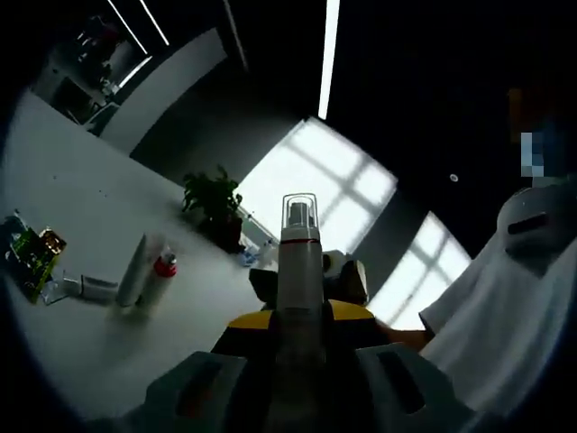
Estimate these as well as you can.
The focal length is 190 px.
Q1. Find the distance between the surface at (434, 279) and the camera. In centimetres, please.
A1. 225.2 centimetres

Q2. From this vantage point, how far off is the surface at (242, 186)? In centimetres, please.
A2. 263.5 centimetres

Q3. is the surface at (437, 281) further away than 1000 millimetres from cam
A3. yes

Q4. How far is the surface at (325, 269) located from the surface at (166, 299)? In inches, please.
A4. 14.6 inches

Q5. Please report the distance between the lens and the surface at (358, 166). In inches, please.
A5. 102.5 inches

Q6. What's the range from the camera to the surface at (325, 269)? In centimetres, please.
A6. 25.6 centimetres

